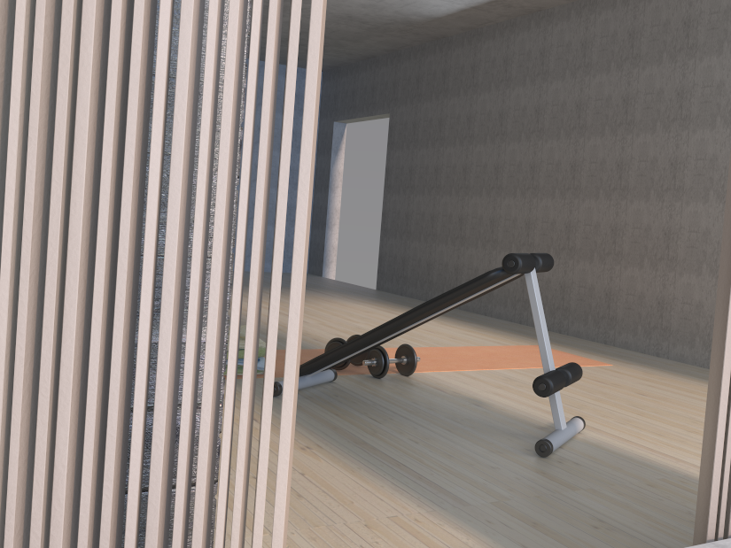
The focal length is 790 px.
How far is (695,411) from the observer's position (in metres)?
3.95

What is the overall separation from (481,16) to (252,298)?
6675 mm

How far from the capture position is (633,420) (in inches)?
144

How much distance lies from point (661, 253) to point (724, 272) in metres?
4.30

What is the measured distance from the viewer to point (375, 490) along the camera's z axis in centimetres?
247

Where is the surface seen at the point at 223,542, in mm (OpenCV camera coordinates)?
(-195, 368, 1091)

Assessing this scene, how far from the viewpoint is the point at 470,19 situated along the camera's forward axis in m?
7.32

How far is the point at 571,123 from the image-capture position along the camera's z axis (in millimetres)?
6473

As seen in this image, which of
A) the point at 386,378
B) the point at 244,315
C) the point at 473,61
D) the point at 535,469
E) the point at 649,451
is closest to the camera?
the point at 535,469

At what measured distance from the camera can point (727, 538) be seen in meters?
1.63

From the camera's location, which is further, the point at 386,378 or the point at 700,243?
the point at 700,243

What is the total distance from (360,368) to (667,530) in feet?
7.42

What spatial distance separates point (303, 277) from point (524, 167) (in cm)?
612

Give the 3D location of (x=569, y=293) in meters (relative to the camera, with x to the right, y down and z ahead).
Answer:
(1.67, 0.16, 6.45)

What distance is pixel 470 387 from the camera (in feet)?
13.5

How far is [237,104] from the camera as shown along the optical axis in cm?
105

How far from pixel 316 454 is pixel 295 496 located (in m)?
0.42

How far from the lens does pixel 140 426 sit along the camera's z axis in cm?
100

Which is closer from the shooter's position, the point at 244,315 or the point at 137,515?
the point at 137,515

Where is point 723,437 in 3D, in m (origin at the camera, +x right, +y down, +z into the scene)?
(0.71, 0.33, 1.58)

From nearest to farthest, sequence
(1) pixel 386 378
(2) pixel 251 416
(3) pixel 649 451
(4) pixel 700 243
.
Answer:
(2) pixel 251 416, (3) pixel 649 451, (1) pixel 386 378, (4) pixel 700 243

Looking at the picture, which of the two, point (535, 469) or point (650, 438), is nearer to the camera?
point (535, 469)

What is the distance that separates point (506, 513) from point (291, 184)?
28.1 ft
